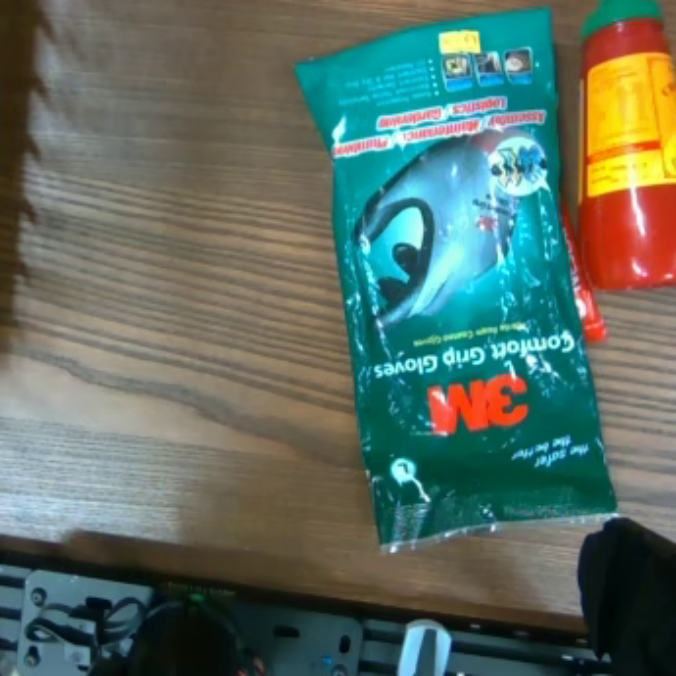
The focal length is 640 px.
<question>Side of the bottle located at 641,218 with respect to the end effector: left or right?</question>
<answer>Right.</answer>
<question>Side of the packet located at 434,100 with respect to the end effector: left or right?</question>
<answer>Right.</answer>
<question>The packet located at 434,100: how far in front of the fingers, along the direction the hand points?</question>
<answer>28.8 cm.</answer>
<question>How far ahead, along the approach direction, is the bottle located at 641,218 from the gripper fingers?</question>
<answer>24.5 cm.</answer>
